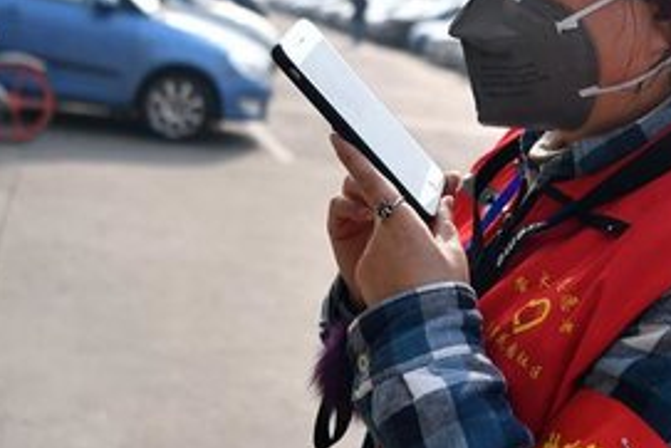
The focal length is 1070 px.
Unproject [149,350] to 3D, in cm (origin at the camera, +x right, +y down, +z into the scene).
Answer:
(-81, 56, 494)

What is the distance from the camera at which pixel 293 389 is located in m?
4.75

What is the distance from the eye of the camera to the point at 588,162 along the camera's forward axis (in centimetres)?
136

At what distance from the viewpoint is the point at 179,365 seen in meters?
4.84

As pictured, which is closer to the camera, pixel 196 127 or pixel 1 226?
pixel 1 226

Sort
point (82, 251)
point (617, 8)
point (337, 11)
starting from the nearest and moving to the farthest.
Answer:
point (617, 8) < point (82, 251) < point (337, 11)

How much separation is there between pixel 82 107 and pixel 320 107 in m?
10.1

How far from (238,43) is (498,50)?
9.17m

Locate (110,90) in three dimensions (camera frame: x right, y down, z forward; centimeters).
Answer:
(-195, -118, 975)

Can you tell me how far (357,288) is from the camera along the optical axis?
54.7 inches

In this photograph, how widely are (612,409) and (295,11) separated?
106 ft

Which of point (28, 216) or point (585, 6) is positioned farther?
point (28, 216)

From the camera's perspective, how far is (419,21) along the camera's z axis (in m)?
26.7

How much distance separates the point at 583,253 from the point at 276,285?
4.97 meters

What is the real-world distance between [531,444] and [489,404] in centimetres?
7

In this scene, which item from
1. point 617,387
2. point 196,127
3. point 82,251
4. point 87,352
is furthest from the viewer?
point 196,127

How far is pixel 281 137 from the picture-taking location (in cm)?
1095

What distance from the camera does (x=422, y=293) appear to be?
3.95ft

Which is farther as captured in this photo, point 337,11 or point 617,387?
point 337,11

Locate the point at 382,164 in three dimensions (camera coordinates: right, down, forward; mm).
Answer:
(58, -73, 1312)

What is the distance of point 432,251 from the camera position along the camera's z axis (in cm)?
124

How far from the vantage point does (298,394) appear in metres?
4.71

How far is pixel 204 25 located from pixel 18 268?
496 cm
